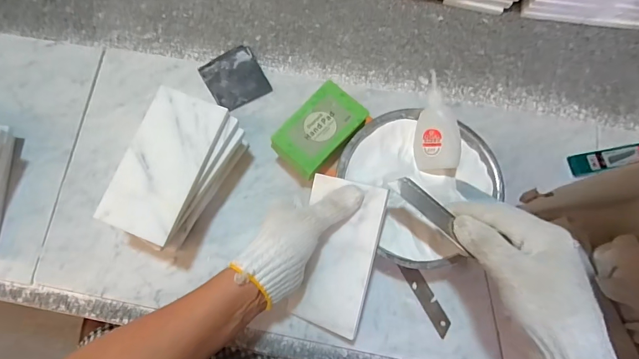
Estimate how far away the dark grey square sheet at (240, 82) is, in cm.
47.2
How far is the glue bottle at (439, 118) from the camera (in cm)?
38.9
